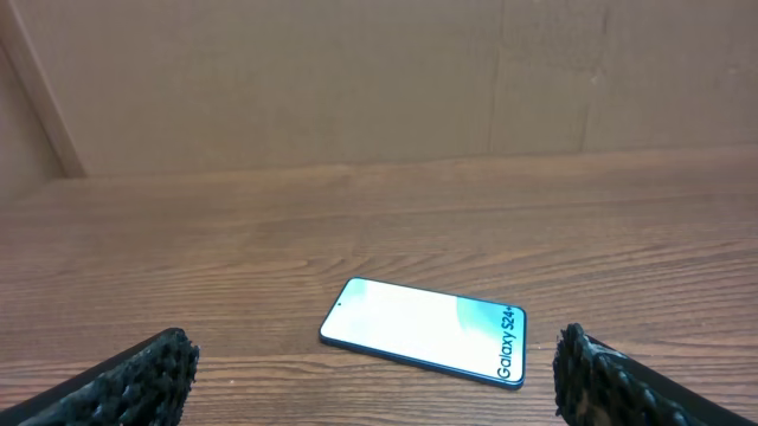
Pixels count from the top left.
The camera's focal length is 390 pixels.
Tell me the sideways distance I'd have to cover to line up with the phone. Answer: 5.2 centimeters to the right.
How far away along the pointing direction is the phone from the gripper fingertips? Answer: 15.7 centimeters ahead.
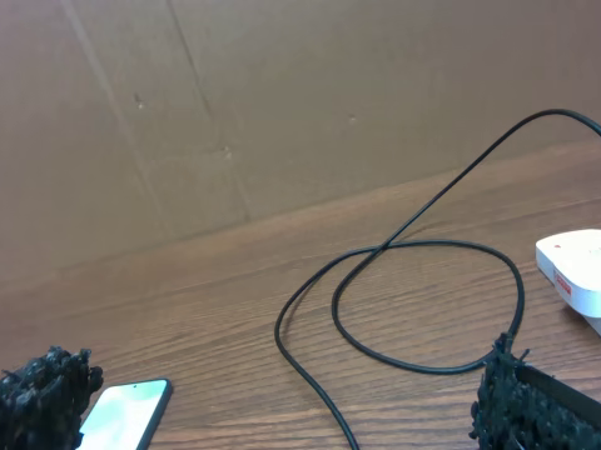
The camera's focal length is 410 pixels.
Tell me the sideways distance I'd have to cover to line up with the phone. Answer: 14.2 centimeters to the left.
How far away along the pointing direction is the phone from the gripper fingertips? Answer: 17.2 centimeters ahead.
